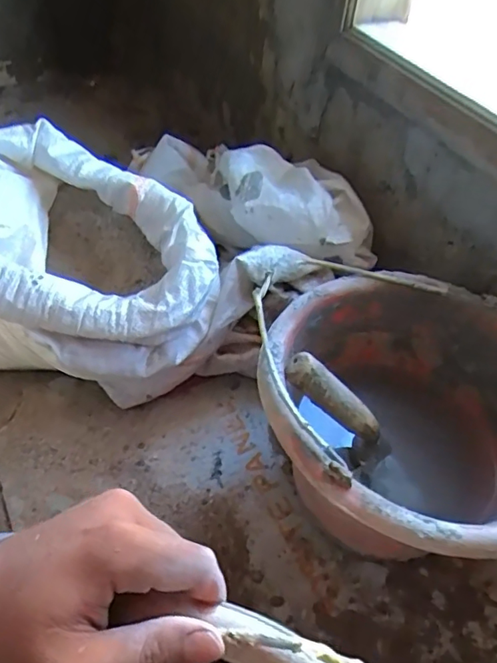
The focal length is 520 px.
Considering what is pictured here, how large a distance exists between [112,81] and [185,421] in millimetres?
988

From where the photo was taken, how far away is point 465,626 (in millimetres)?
514

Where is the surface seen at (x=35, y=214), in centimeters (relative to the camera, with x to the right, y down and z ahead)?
(-22.5, -12.4, 55.0)

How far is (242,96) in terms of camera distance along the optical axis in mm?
915

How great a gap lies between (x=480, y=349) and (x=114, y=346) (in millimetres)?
379

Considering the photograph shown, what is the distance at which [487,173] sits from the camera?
502 mm

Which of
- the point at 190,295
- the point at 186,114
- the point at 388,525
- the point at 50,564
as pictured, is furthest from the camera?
the point at 186,114

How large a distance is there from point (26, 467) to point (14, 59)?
2.985 ft

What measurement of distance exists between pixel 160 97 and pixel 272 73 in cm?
44.3

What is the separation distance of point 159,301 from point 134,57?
3.046 feet

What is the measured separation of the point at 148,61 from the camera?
1.159 metres

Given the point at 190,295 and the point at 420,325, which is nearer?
the point at 190,295

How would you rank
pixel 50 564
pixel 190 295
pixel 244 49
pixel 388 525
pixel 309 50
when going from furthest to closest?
pixel 244 49 > pixel 309 50 > pixel 190 295 > pixel 388 525 > pixel 50 564

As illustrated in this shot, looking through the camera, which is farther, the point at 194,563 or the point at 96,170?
the point at 96,170

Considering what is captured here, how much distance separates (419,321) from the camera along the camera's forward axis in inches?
22.29

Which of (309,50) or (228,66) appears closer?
(309,50)

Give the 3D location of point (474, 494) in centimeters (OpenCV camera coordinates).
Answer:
(23.0, 16.6, 52.8)

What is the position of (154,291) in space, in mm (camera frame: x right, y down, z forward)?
(-94, -40, 520)

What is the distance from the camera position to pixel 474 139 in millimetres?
521

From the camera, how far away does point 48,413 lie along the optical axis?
630mm

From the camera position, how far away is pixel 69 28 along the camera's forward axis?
1.296 m

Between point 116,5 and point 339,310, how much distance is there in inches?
40.21

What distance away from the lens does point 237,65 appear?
35.30 inches
